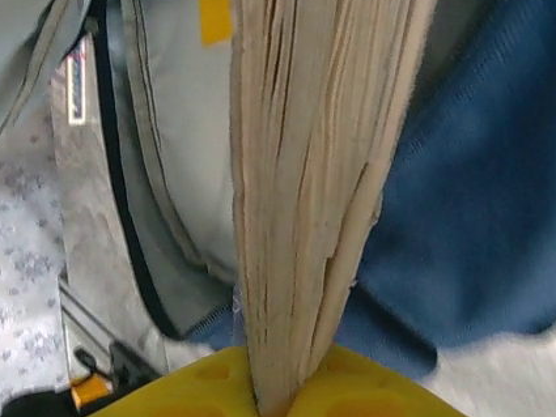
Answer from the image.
Need depth of point <135, 339> from the camera. Tell me briefly.
Answer:
Along the camera's viewing axis, point <135, 339> is 51.6cm out.
What distance separates point <260, 205> from the camera? Tell me briefly.
Answer:
The camera sees point <260, 205> at a depth of 6.8cm.
What's the distance from my viewpoint to point <224, 54>? Tell me briefly.
Answer:
Point <224, 54> lies at roughly 26.8cm from the camera.
